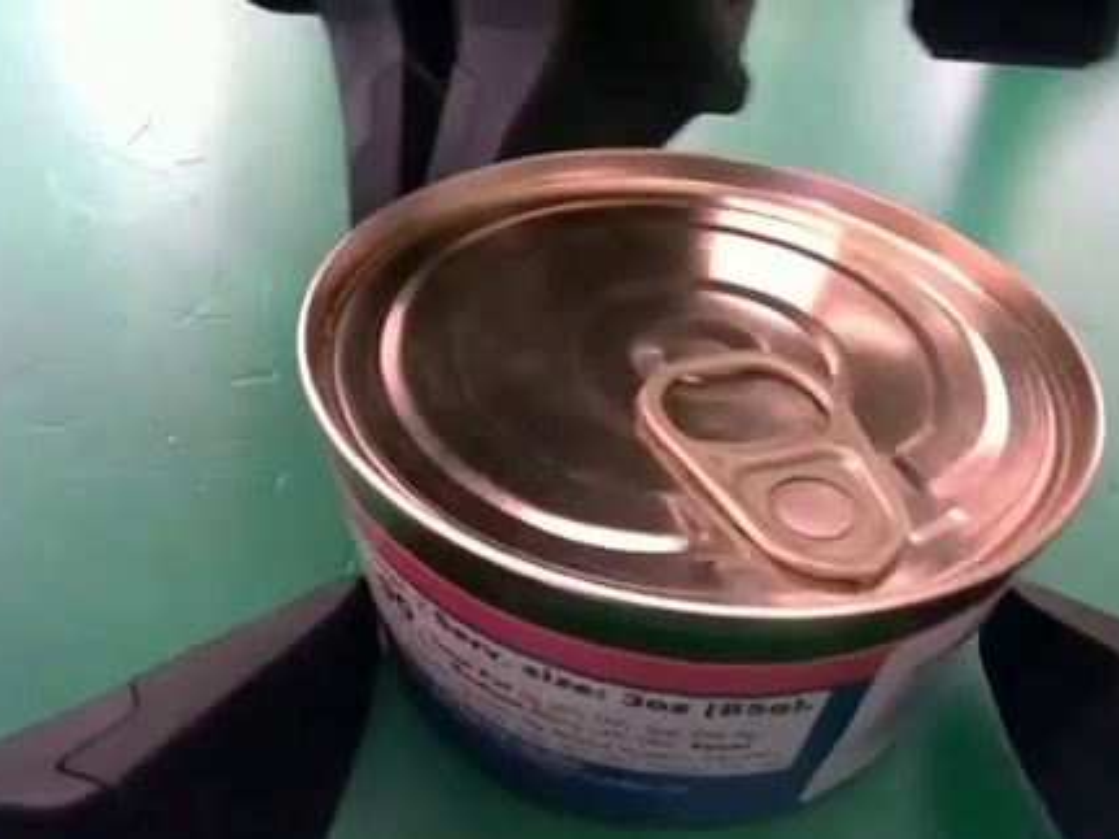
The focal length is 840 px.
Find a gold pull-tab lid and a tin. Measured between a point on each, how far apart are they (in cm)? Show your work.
Gold pull-tab lid: at (803, 489), depth ≈ 8.2 cm
Tin: at (704, 403), depth ≈ 9.2 cm
Gap in the image plane ≈ 1.2 cm
Depth gap = 9.2 − 8.2 = 1.0 cm
Distance = √(gap in the image plane² + depth gap²) = √(1.2² + 1.0²) = 1.6 cm
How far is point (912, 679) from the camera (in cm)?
8.4
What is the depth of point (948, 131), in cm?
25.7
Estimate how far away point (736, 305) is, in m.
0.11
